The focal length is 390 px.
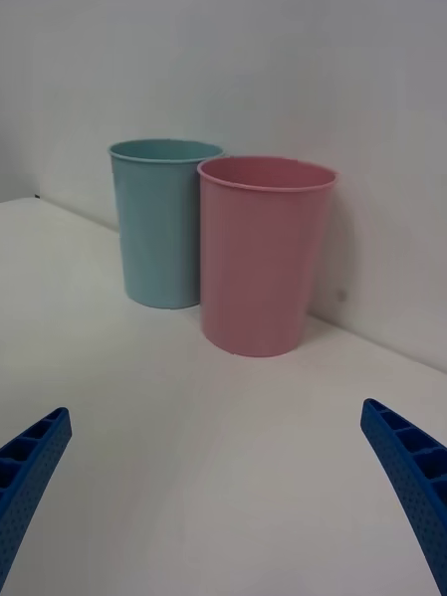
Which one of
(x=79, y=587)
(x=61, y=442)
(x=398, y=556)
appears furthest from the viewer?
(x=398, y=556)

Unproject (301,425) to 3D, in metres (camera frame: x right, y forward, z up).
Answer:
(0.083, 0.418, -0.137)

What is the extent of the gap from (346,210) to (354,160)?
0.205ft

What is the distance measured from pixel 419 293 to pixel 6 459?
0.503 metres

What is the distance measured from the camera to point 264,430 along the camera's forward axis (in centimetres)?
41.0

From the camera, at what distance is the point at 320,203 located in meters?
0.427

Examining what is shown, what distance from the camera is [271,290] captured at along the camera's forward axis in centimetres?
46.3

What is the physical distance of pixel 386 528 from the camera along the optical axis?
1.071ft

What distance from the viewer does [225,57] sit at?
0.543 m

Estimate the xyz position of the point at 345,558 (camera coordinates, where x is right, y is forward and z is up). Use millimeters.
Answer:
(97, 304, -206)

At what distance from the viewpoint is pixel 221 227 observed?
1.438ft

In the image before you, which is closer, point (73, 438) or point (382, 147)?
point (73, 438)

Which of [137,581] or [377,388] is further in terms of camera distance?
[377,388]

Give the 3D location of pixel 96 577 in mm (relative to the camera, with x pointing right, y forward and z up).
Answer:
(-94, 281, -208)

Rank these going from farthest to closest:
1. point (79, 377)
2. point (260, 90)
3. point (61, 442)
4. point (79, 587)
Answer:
point (260, 90)
point (79, 377)
point (79, 587)
point (61, 442)

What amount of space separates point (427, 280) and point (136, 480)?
40.4 centimetres

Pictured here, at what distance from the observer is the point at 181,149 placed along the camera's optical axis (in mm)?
609

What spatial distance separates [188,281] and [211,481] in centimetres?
30.2

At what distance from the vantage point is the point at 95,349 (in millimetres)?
509

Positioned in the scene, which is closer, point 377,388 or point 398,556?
point 398,556

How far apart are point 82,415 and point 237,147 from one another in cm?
42.7

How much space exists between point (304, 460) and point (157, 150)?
484mm

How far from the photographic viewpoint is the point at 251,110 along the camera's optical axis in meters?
0.550
